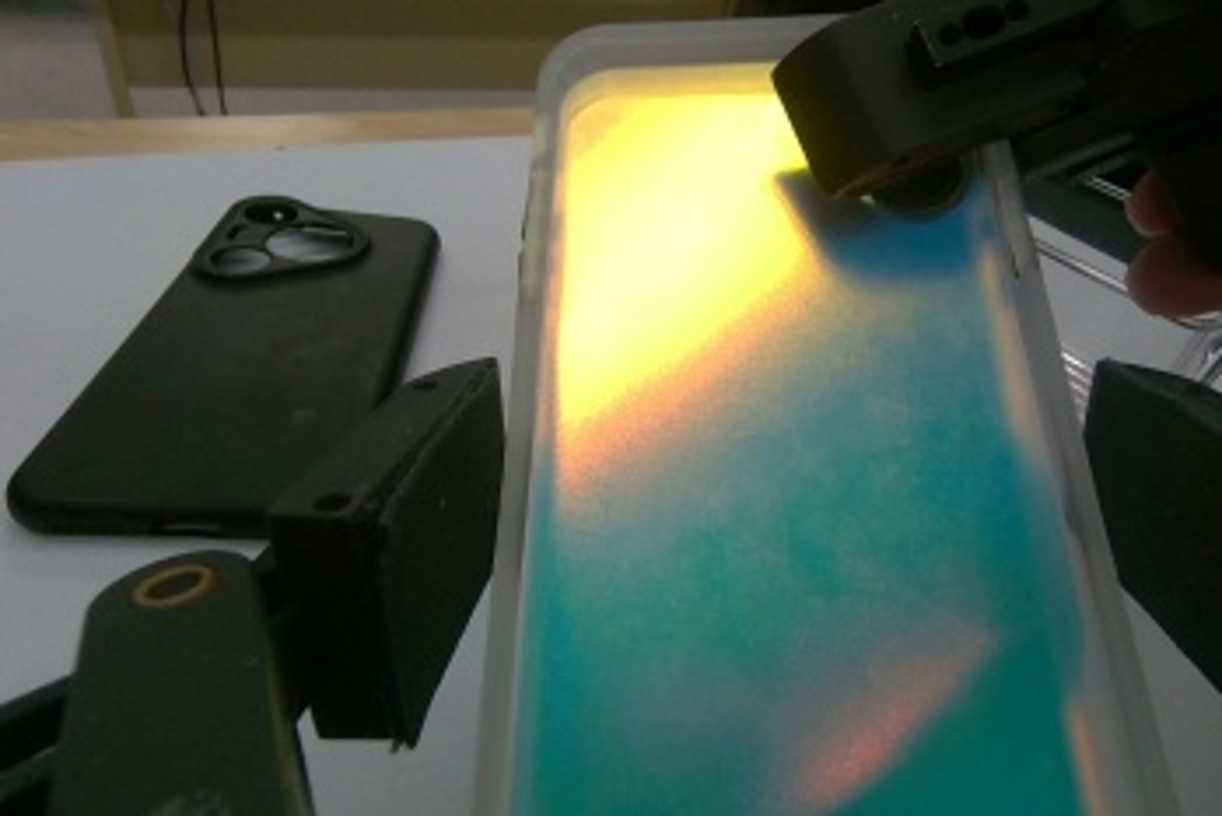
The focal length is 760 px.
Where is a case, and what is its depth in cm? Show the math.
Position in the image: (810, 628)
Opposite edges: (511, 416), (1071, 419)
Size in pixels = sqrt((1071 - 511)^2 + (419 - 416)^2) = 560 px
True size: about 6.6 cm
Distance = focal length * true size / size in pixels = 760 * 6.6 / 560 = 9.0 cm
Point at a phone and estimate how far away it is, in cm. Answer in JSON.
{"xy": [257, 362], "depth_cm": 22.3}
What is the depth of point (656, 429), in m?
0.091
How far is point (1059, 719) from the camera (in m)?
0.077
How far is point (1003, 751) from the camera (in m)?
0.076
